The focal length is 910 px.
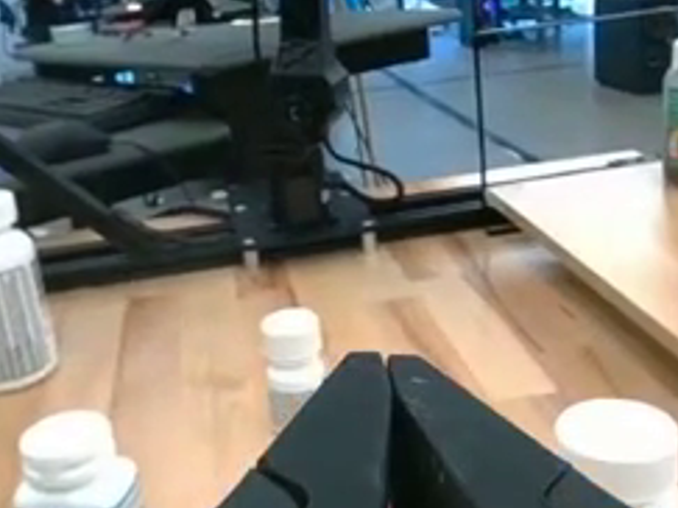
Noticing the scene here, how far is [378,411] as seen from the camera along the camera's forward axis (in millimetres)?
88

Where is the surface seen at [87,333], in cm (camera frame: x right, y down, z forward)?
(-19.5, 6.1, 69.7)

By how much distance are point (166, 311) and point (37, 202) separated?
0.161 metres

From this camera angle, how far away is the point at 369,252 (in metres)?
0.808

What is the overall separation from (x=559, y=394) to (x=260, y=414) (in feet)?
0.589

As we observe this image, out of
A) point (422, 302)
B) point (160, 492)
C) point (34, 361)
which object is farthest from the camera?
point (422, 302)

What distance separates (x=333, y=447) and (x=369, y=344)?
0.558 metres

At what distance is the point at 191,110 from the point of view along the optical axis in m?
1.178

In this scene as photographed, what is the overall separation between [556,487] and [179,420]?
0.505 meters

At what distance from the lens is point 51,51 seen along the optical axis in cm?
141.8

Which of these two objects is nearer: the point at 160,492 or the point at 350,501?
the point at 350,501

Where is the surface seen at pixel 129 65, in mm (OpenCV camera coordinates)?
(-287, -257, 1220)

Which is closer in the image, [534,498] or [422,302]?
[534,498]

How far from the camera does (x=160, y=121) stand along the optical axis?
1140 millimetres

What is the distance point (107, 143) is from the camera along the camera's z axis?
1.020m

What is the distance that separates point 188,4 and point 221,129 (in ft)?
1.760

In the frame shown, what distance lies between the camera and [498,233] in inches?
32.44

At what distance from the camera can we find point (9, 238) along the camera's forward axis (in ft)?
1.973

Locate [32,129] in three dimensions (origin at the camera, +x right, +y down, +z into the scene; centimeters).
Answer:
(-34.7, -14.0, 100.4)

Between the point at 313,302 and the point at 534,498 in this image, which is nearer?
the point at 534,498

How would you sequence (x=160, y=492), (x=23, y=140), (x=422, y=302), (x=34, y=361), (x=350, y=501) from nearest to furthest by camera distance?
(x=350, y=501)
(x=160, y=492)
(x=34, y=361)
(x=422, y=302)
(x=23, y=140)

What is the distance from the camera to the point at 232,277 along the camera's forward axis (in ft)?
2.556

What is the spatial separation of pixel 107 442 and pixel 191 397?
7.84 inches
